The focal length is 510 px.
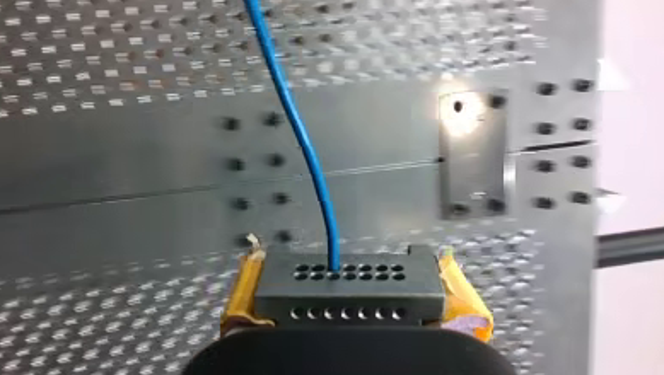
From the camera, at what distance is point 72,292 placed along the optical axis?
15.53 inches

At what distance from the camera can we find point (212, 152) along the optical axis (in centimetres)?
38.5

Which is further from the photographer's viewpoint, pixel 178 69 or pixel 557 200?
pixel 557 200

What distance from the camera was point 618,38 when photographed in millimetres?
430

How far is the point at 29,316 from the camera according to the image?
15.54 inches

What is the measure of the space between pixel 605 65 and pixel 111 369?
466mm

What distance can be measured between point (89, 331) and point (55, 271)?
5.4 cm

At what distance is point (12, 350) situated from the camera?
0.397 meters

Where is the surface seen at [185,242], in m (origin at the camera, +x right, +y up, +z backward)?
(-0.113, -0.043, -0.395)

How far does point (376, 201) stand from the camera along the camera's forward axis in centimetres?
40.3

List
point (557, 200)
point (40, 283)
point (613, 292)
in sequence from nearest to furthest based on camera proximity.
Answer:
1. point (40, 283)
2. point (557, 200)
3. point (613, 292)

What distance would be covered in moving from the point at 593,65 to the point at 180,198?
1.091 feet

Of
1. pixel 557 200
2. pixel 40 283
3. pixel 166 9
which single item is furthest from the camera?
pixel 557 200

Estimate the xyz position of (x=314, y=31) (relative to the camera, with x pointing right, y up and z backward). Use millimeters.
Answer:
(-12, 113, -377)

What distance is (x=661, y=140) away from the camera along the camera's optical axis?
0.454 meters

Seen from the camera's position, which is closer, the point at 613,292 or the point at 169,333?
the point at 169,333

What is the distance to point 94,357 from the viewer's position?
1.328ft

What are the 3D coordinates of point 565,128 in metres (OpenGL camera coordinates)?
(0.185, 0.046, -0.406)

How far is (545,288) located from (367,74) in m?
0.233

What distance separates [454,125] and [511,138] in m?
0.049

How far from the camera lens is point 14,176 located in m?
0.376

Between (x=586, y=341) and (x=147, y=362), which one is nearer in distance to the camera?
(x=147, y=362)

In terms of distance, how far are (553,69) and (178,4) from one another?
282 mm
